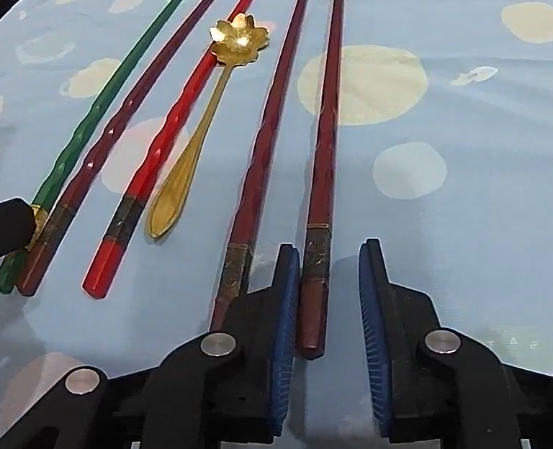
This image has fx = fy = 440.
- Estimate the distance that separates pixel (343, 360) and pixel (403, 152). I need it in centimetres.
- around 7.5 centimetres
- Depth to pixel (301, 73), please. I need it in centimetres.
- around 18.5 centimetres
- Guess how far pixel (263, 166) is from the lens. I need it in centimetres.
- around 15.9 centimetres
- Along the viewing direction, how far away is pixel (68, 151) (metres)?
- around 0.192 metres
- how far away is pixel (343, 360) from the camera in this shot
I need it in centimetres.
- around 11.7 centimetres
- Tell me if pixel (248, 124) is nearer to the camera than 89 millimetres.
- no
